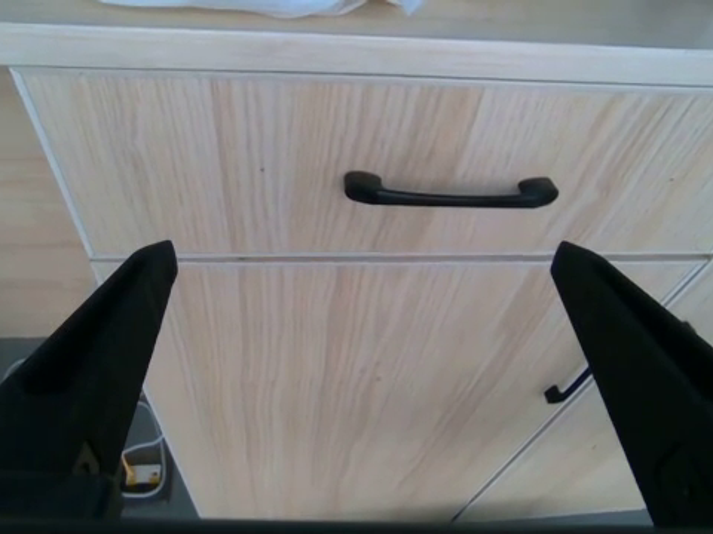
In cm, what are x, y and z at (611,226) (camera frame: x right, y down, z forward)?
(18.8, -3.0, 36.7)

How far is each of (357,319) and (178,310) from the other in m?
0.142

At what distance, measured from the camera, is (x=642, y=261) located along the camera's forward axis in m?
0.397

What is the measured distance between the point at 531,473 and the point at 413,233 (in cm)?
54.4

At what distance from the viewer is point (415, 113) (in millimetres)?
265

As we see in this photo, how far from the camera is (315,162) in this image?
0.930ft

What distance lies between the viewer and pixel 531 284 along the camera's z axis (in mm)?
386

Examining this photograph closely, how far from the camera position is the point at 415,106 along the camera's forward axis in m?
0.262

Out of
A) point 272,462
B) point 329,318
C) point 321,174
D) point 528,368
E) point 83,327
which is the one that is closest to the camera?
point 83,327

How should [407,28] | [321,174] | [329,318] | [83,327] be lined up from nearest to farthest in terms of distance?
[83,327] < [407,28] < [321,174] < [329,318]

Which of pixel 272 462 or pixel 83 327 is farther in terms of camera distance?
pixel 272 462

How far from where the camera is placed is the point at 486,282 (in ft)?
1.247

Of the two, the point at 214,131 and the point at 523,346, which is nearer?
the point at 214,131

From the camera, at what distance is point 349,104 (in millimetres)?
256

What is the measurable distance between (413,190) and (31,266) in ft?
2.967

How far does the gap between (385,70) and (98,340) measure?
205mm

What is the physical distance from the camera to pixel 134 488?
0.915 metres

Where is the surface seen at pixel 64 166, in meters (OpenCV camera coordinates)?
(-0.166, -0.057, 0.265)

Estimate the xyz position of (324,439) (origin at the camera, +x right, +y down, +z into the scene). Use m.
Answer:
(-0.038, 0.203, 0.562)

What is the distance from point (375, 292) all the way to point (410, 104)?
0.158 meters

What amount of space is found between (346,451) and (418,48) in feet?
1.620

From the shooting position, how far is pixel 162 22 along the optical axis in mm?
211

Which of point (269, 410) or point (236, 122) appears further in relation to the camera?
point (269, 410)
